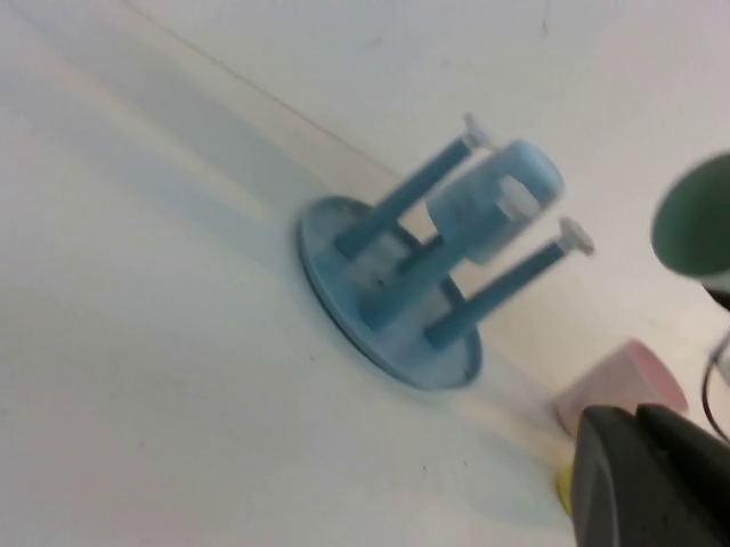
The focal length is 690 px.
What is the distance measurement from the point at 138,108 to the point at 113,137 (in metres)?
0.053

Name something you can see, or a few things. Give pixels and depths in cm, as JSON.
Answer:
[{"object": "stand", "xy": [388, 296], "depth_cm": 49.5}, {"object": "pink cup", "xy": [622, 382], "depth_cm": 58.7}]

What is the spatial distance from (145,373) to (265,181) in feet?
0.810

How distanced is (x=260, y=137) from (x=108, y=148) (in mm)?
176

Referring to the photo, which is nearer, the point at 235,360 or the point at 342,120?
the point at 235,360

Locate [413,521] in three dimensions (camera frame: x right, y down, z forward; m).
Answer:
(0.031, 0.139, 0.402)

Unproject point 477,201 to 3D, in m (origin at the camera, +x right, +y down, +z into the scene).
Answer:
(0.081, -0.057, 0.480)

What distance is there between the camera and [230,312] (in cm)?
40.8

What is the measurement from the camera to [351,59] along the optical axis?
61.7 centimetres

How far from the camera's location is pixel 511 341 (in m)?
0.692

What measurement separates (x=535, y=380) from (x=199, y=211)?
37.7cm

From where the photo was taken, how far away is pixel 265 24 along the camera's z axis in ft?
1.910

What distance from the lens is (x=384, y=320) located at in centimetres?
49.5

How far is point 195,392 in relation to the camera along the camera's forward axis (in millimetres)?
347

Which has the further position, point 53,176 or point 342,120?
point 342,120

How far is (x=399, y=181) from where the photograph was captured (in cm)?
72.4

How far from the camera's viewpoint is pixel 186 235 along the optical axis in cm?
42.9

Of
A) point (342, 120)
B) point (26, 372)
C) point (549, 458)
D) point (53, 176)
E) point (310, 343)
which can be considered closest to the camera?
point (26, 372)
